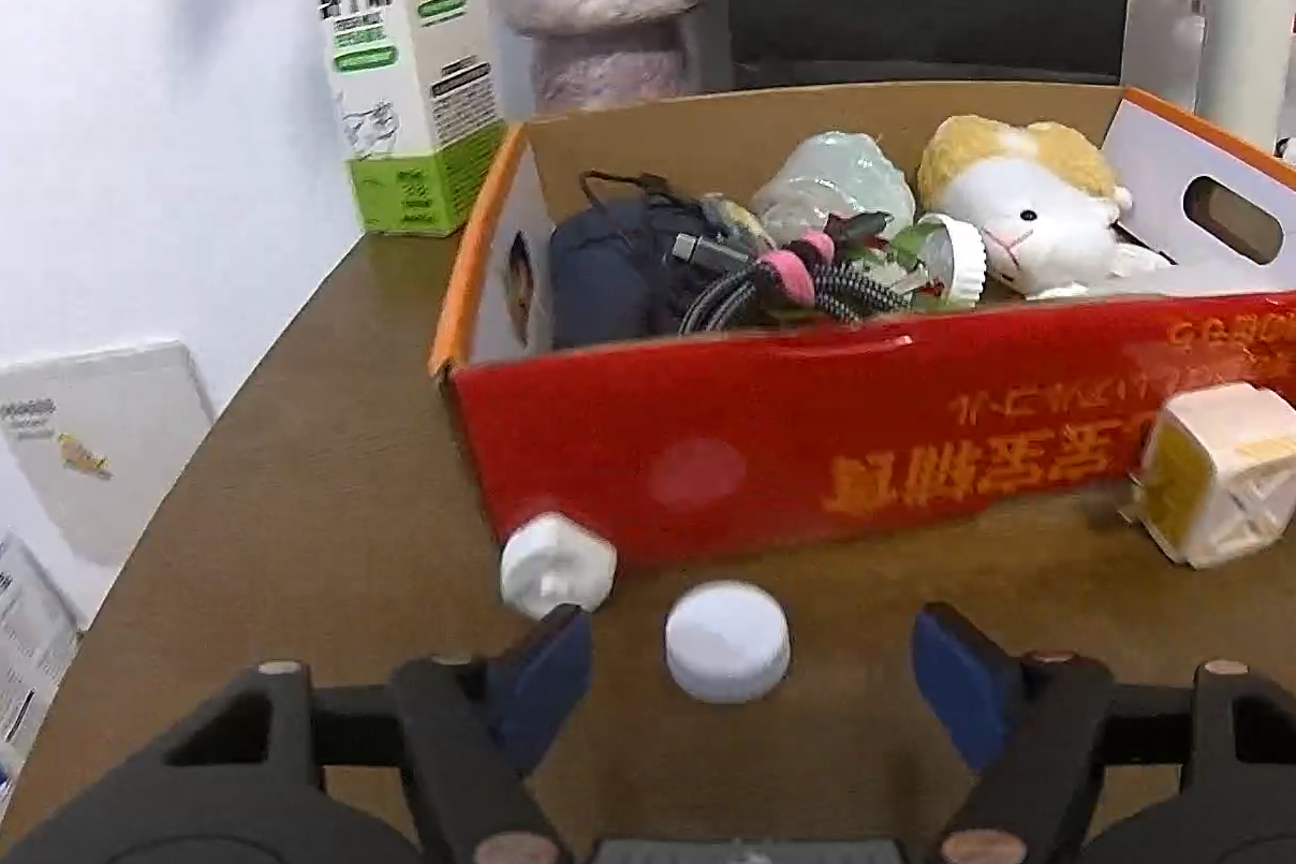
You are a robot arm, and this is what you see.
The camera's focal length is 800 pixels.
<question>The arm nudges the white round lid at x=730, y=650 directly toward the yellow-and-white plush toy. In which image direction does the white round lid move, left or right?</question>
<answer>Right.</answer>
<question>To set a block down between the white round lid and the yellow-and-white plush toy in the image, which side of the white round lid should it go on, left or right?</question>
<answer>Right.</answer>
